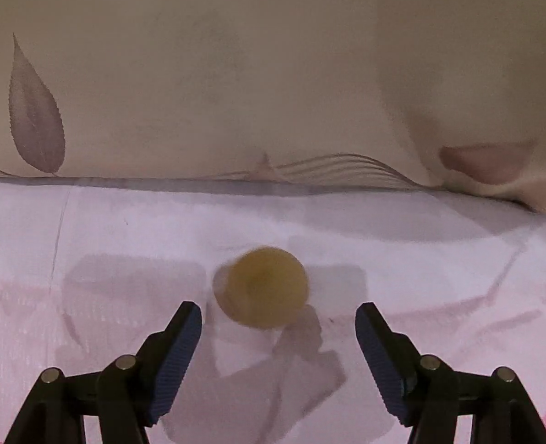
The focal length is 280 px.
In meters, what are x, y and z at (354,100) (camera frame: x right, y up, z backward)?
(0.040, 0.060, -0.124)

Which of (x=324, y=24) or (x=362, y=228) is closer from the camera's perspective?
(x=324, y=24)

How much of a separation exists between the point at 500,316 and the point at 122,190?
28.4 centimetres

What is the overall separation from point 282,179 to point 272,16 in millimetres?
98

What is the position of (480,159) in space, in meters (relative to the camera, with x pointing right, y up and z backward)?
(0.141, 0.043, -0.150)

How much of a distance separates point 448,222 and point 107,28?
0.770 ft

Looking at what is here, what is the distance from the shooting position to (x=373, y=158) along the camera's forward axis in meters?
0.160

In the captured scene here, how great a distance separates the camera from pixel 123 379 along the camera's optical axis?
2.54 inches

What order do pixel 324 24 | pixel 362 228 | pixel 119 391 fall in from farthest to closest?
1. pixel 362 228
2. pixel 324 24
3. pixel 119 391

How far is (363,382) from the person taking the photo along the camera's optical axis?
0.430 ft

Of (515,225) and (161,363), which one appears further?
(515,225)

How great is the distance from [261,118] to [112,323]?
13.6 centimetres

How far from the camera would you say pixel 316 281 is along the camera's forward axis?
153 millimetres

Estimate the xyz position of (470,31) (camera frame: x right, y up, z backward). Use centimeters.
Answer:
(8.3, 8.2, -7.6)

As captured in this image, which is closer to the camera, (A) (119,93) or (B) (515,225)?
(A) (119,93)

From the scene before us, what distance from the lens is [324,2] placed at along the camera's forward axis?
81mm

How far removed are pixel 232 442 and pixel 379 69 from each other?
196mm

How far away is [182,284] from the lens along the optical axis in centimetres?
14.5

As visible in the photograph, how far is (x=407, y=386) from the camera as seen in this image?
6.6 centimetres

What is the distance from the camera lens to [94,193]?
159 mm

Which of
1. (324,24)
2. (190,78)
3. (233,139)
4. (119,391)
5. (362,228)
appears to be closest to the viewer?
(119,391)

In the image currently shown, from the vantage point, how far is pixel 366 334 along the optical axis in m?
0.101

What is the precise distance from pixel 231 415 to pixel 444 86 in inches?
7.77
